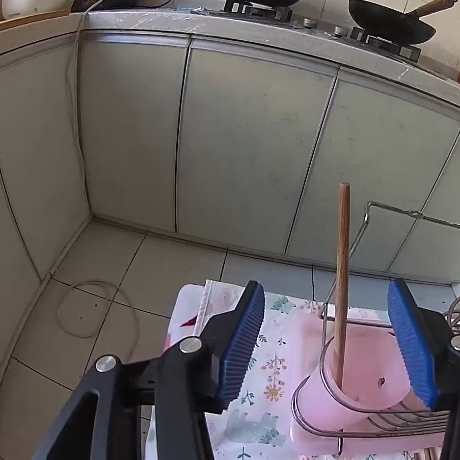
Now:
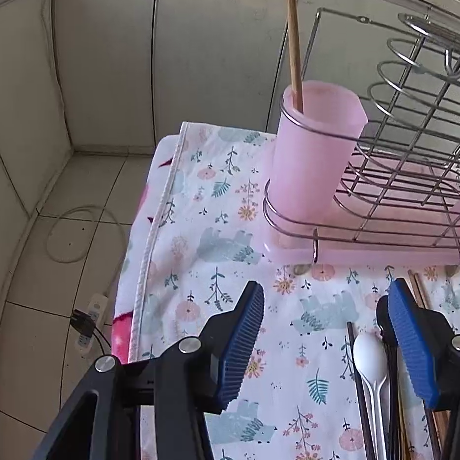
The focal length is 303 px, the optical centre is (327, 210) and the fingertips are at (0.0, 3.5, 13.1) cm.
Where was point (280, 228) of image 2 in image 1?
[307, 429]
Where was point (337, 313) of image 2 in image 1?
out of view
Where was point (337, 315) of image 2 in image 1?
out of view
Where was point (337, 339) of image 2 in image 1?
out of view
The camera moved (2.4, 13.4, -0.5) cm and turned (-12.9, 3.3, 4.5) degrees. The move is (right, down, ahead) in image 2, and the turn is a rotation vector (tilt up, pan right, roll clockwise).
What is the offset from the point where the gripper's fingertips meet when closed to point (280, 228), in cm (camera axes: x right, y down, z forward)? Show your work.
Match in image 1: (307, 429)
Lens distortion: too large to triangulate
Estimated depth ≈ 27.5 cm
Right of the camera = (x − centre x) × depth ÷ focal length = (280 − 327) × 27.5 ÷ 303 = -4.3 cm
Down from the camera = (y − centre y) × depth ÷ focal length = (228 − 210) × 27.5 ÷ 303 = 1.6 cm
From the fingertips = (right, down, depth) − fingertips = (-4.3, 1.6, 27.5) − (0.0, 3.5, 13.1) = (-4.3, -1.9, 14.4) cm
Between the fingers? no
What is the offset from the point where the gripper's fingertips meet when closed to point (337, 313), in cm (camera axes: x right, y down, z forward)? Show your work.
Match in image 1: out of view, so can't triangulate
Estimated depth ≈ 27.7 cm
Right of the camera ≈ 0.9 cm
Down from the camera ≈ 9.8 cm
From the fingertips = (right, down, depth) − fingertips = (0.9, 9.8, 27.7) − (0.0, 3.5, 13.1) = (0.9, 6.3, 14.6) cm
Between the fingers? no
